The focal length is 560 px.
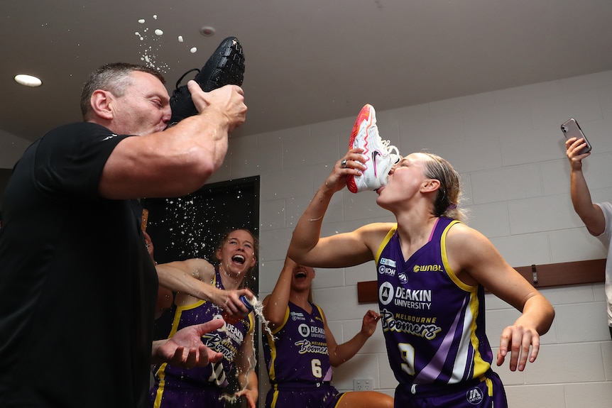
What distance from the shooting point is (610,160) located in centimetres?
394

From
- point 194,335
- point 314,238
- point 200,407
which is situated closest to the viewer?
point 194,335

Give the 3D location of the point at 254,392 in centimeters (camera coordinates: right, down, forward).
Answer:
(-32, 117, 347)

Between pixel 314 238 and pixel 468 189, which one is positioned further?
pixel 468 189

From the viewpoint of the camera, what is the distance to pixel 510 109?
14.1ft

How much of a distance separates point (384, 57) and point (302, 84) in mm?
699

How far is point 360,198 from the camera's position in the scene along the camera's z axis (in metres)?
4.60

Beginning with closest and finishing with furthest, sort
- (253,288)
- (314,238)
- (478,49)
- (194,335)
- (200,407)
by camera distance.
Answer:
(194,335) < (314,238) < (200,407) < (478,49) < (253,288)

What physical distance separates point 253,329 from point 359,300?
1.05m

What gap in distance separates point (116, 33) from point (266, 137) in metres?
1.77

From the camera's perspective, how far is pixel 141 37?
145 inches

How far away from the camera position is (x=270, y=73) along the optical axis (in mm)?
4141

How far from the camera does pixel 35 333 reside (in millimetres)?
1146

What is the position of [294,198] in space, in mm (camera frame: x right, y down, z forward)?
(-101, -49, 4789)

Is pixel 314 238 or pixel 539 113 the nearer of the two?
pixel 314 238

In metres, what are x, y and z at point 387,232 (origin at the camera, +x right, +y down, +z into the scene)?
(0.35, 0.12, 2.36)

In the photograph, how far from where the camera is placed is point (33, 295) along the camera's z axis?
45.7 inches

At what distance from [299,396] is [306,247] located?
173 centimetres

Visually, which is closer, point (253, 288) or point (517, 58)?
point (517, 58)

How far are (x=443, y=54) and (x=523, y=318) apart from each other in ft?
8.45

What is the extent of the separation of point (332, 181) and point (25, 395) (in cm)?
143

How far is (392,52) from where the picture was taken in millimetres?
3891

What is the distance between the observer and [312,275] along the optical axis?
424 centimetres
